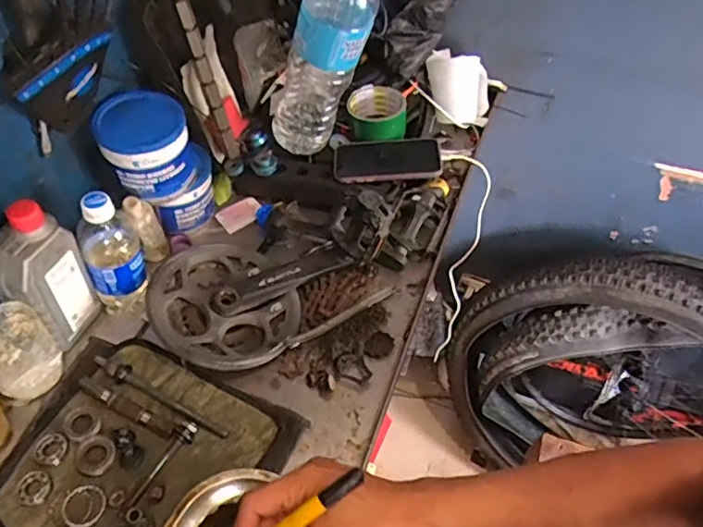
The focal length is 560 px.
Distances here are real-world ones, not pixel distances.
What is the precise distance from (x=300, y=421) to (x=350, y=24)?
46.8 centimetres

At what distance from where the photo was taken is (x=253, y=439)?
1.929ft

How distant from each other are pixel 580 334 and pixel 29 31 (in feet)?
3.417

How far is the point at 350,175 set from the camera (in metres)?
0.780

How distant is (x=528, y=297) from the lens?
114.9 centimetres

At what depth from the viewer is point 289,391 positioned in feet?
2.079

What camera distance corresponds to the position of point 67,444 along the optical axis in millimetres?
569

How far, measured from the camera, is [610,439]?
4.826ft

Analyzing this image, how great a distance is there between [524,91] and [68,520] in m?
0.934

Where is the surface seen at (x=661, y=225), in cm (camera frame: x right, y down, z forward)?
(61.8, -7.6, 110.6)

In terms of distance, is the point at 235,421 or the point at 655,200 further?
the point at 655,200

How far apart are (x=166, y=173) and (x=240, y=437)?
0.320 metres

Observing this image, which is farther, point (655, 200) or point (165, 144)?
point (655, 200)

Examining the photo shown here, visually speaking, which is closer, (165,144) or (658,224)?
(165,144)

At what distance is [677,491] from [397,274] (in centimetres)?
43.5

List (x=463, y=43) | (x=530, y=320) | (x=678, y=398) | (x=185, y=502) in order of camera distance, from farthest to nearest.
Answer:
(x=678, y=398) > (x=530, y=320) > (x=463, y=43) > (x=185, y=502)

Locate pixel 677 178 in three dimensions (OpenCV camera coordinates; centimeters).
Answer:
(59.8, -15.5, 101.9)

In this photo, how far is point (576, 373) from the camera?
143.8 centimetres

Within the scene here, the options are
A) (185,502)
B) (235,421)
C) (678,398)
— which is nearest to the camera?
(185,502)

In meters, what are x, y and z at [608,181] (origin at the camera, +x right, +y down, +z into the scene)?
(0.499, -0.159, 1.080)

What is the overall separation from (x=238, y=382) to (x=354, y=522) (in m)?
0.281

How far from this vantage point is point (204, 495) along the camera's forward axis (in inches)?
20.46

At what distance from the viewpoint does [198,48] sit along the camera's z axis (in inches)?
26.56
